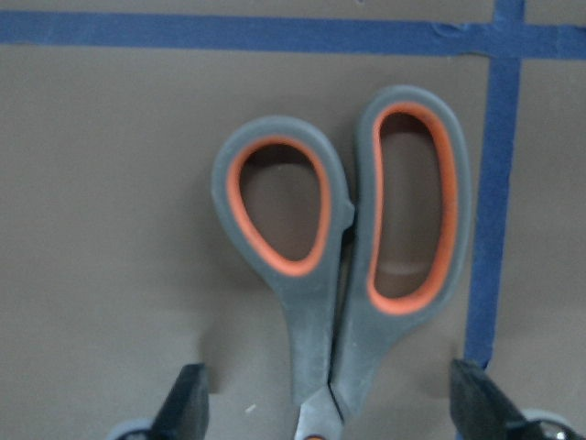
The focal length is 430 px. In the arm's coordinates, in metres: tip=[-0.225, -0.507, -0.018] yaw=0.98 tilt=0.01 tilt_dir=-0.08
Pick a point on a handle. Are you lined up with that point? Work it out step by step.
Handle: at (375, 321)
Where the gripper would land: (326, 374)
Error right in the image ≈ 0.016 m
Error up in the image ≈ 0.026 m
Image right, in the arm's axes = (cos(yaw), sin(yaw)) = (cos(0.98), sin(0.98)) = (0.557, 0.830)
Image up, in the arm's axes = (-sin(yaw), cos(yaw)) = (-0.830, 0.557)
Move = error right * image right + error up * image up = 0.016 * (0.557, 0.830) + 0.026 * (-0.830, 0.557) = (-0.013, 0.028) m
New position = tip + move = (-0.225, -0.507) + (-0.013, 0.028) = (-0.238, -0.479) m
Distance to move = sqrt((-0.013)^2 + 0.028^2) = 0.031 m
Lined up (within 0.02 m)? 0.031 >= 0.02, so no
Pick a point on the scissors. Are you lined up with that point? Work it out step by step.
Scissors: at (336, 353)
Where the gripper would land: (326, 374)
Error right in the image ≈ 0.002 m
Error up in the image ≈ 0.016 m
Image right, in the arm's axes = (cos(yaw), sin(yaw)) = (cos(0.98), sin(0.98)) = (0.557, 0.830)
Image up, in the arm's axes = (-sin(yaw), cos(yaw)) = (-0.830, 0.557)
Move = error right * image right + error up * image up = 0.002 * (0.557, 0.830) + 0.016 * (-0.830, 0.557) = (-0.012, 0.011) m
New position = tip + move = (-0.225, -0.507) + (-0.012, 0.011) = (-0.237, -0.496) m
Distance to move = sqrt((-0.012)^2 + 0.011^2) = 0.016 m
Lined up (within 0.02 m)? 0.016 < 0.02, so yes
